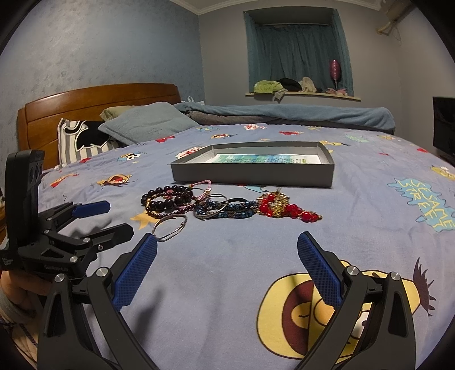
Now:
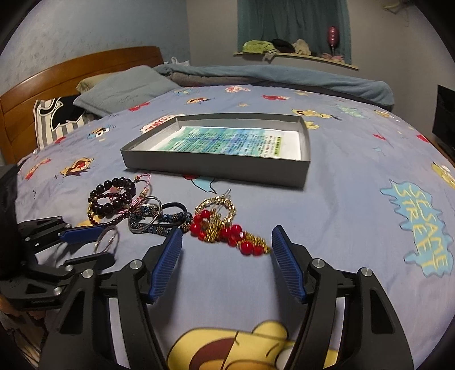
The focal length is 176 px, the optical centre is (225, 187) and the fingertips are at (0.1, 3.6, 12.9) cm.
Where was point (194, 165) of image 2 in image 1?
[246, 173]
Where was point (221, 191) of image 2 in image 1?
[273, 190]
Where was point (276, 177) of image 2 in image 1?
[311, 179]
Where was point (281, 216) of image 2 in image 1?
[321, 201]
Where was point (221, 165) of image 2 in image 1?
[269, 172]
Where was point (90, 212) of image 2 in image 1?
[148, 208]
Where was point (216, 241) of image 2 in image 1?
[280, 216]
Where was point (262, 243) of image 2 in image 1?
[315, 213]
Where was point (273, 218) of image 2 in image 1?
[315, 202]
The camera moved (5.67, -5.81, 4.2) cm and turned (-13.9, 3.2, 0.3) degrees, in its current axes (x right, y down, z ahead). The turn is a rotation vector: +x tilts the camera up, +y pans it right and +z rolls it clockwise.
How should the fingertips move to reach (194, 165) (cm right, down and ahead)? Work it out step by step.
Same point in image 1: (246, 173)
Lens distortion: small
Without the rotation = (246, 173) rotated by (13.9, -3.2, -0.3) degrees = (237, 128)
Shift in x = 237 - 194 = 43 px
Pixels from centre = 237 - 225 = 12 px
Depth = (focal length * move right - pixels from centre * move ahead) / shift = (176 * 5.67 - 12 * 4.2) / 43 = (997.92 - 50.4) / 43 = 947.52 / 43 = 22.0 cm
Right of the camera = (x - centre x) * depth / focal length = (194 - 225) * 22.0 / 176 = -3.9 cm
Down from the camera = (y - centre y) * depth / focal length = (165 - 187) * 22.0 / 176 = -2.8 cm
Offset = (right, down, depth) - fingertips = (-3.9, -2.8, 22.0) - (0.1, 3.6, 12.9) = (-4.0, -6.4, 9.1) cm
Between the fingers? no
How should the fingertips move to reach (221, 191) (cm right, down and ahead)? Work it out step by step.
Same point in image 1: (273, 190)
Lens distortion: small
Without the rotation = (273, 190) rotated by (13.9, -3.2, -0.3) degrees = (264, 147)
Shift in y = 147 - 191 = -44 px
Pixels from centre = 147 - 187 = -40 px
Depth = (focal length * move down - pixels from centre * move ahead) / shift = (176 * (-5.81) - (-40) * 4.2) / (-44) = (-1022.56 - (-168)) / (-44) = -854.56 / (-44) = 19.4 cm
Right of the camera = (x - centre x) * depth / focal length = (221 - 225) * 19.4 / 176 = -0.4 cm
Down from the camera = (y - centre y) * depth / focal length = (191 - 187) * 19.4 / 176 = 0.4 cm
Offset = (right, down, depth) - fingertips = (-0.4, 0.4, 19.4) - (0.1, 3.6, 12.9) = (-0.5, -3.2, 6.5) cm
Between the fingers? no
